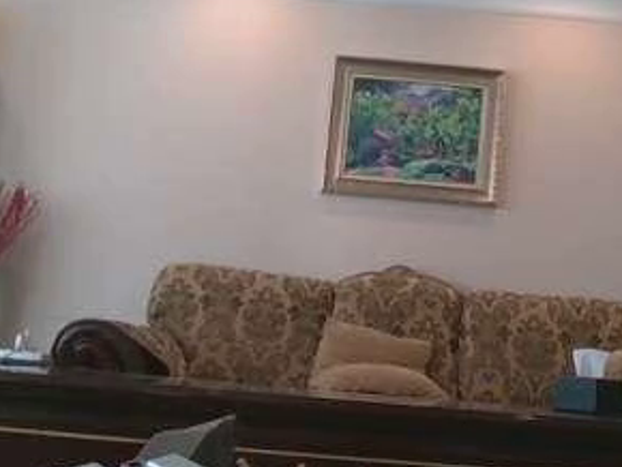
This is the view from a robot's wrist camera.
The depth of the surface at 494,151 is 3.77 metres.
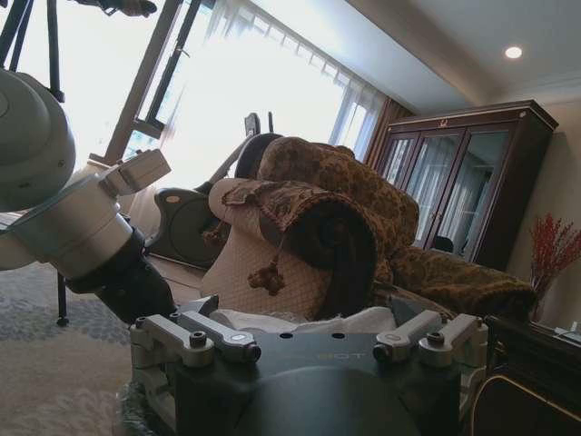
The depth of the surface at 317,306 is 1.03 metres.
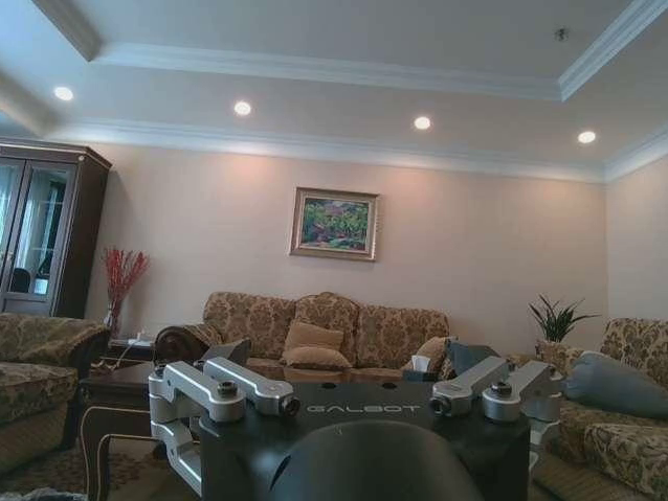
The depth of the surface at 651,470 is 1.40 metres.
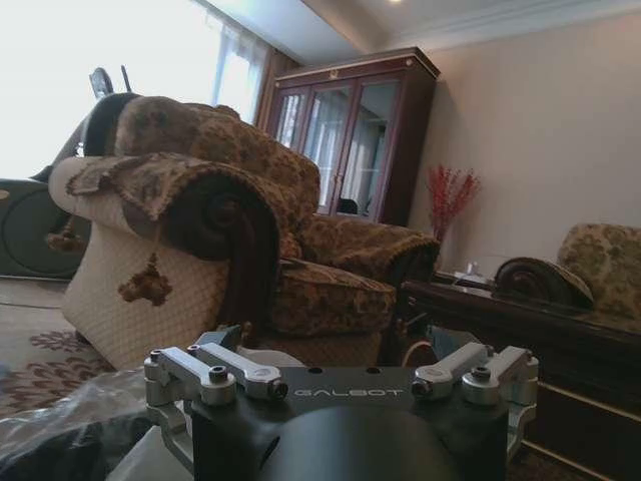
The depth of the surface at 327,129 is 3.36 metres.
